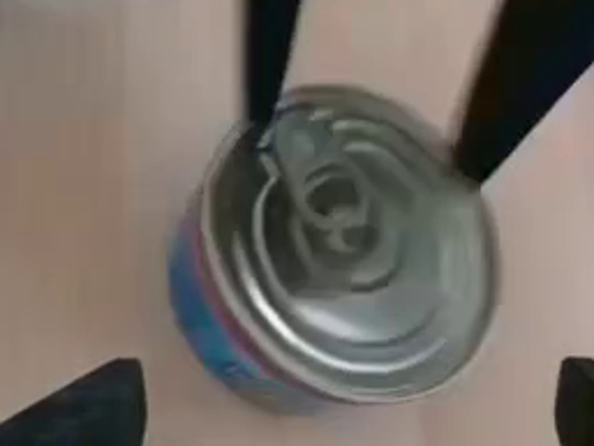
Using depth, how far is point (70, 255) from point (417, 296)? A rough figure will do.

9 centimetres

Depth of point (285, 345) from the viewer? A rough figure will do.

15 centimetres

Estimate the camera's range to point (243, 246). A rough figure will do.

15 centimetres

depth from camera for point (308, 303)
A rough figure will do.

15 centimetres

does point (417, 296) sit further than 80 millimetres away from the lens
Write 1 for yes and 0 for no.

1

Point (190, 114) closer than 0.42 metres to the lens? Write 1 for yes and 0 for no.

1

